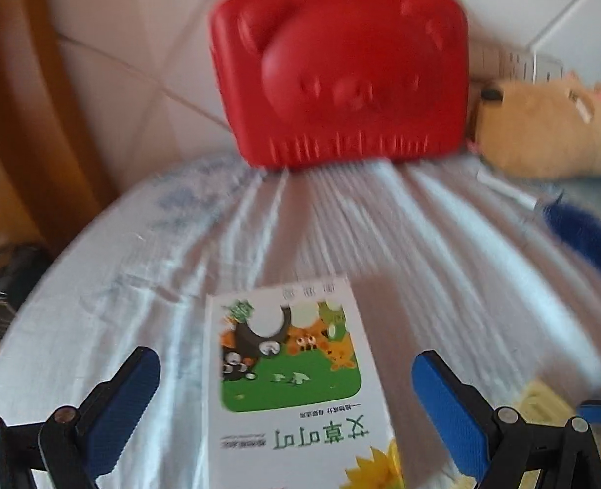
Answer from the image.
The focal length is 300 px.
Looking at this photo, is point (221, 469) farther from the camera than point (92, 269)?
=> No.
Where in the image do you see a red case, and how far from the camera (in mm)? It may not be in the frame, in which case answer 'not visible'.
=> (340, 71), 269 millimeters
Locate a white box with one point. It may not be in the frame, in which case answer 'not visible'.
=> (299, 403)
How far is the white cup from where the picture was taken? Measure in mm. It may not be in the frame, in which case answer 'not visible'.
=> not visible
